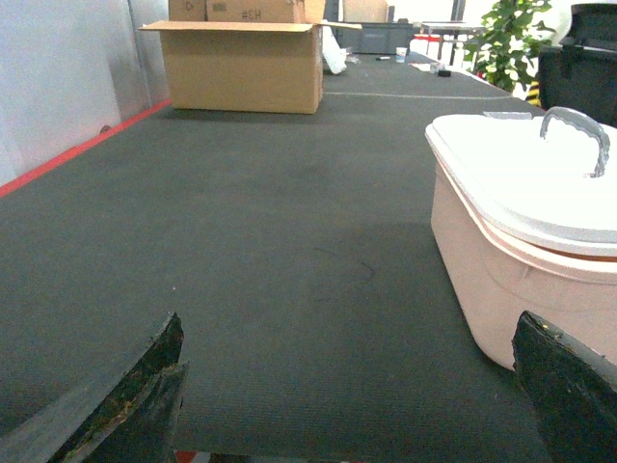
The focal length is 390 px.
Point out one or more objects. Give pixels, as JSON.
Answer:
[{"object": "potted plant", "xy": [511, 43]}]

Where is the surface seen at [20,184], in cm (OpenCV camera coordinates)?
(-55.4, -10.6, 72.3)

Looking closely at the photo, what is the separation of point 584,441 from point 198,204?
0.638 meters

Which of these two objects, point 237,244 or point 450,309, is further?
point 237,244

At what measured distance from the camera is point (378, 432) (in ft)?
1.042

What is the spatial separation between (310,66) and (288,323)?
0.911m

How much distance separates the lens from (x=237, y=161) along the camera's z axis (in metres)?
0.832

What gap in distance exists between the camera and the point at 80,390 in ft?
0.235

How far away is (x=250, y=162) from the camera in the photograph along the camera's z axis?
827 millimetres

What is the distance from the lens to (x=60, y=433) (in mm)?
62

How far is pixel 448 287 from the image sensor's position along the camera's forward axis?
0.460 meters

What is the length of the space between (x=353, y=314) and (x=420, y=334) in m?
0.073

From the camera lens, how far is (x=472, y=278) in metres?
0.373

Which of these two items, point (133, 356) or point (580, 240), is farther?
point (580, 240)

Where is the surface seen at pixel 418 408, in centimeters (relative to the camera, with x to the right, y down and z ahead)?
(8.7, 14.4, 33.3)

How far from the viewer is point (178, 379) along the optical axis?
0.300 feet

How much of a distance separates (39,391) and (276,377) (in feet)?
0.688

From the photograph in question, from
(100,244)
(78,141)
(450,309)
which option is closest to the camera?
(450,309)
